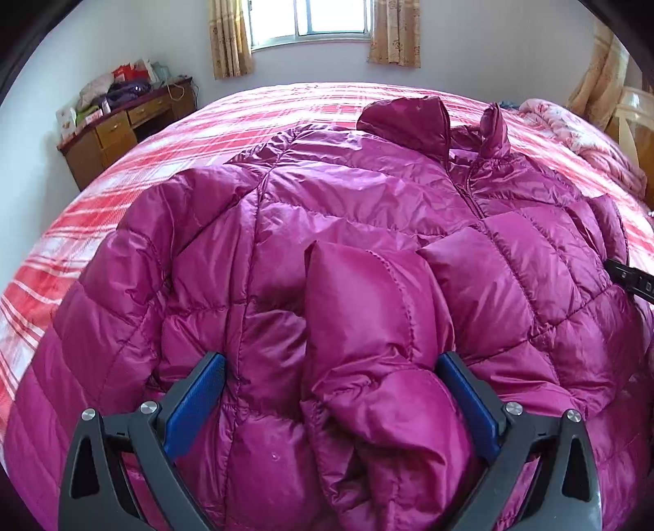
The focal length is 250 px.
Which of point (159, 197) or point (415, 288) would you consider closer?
point (415, 288)

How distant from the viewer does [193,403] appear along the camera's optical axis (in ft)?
0.238

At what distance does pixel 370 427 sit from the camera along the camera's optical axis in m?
0.063

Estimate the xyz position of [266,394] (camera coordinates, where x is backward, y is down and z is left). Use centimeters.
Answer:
(-9.1, 4.5, 2.5)

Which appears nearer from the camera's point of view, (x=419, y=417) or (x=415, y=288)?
(x=419, y=417)

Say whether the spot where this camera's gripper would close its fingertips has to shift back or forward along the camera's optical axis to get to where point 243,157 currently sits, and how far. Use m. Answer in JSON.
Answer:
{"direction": "forward", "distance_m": 0.055}

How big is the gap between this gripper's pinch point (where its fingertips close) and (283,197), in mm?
88

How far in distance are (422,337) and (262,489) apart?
8.5cm

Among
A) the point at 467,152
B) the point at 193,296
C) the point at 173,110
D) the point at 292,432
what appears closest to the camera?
the point at 292,432

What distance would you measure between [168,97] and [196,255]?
214.0cm

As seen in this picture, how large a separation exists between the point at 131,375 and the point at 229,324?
0.054 meters

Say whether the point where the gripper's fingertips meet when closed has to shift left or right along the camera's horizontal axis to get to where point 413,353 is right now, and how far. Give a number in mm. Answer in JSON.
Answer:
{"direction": "right", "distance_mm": 29}

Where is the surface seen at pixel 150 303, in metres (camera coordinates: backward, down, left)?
(-0.100, 0.011, 0.088)

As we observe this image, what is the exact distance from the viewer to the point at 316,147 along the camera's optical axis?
185 mm

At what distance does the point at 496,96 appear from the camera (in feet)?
3.916

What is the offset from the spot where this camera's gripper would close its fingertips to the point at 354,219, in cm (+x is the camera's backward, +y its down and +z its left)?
(-0.5, -6.9, -1.4)

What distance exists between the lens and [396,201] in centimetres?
15.2

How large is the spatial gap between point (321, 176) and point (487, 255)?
4.29 inches

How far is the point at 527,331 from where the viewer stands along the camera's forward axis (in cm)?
9.1

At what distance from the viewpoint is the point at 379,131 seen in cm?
23.0

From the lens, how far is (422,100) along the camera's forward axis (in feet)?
0.627

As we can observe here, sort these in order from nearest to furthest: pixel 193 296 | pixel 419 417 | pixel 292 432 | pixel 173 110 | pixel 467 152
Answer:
1. pixel 419 417
2. pixel 292 432
3. pixel 193 296
4. pixel 467 152
5. pixel 173 110

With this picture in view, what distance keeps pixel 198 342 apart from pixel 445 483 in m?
0.110

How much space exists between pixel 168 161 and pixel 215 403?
392mm

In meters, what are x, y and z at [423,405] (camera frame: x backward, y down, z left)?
(-0.066, 0.038, -0.029)

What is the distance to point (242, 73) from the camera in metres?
1.347

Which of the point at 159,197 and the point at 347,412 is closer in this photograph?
the point at 347,412
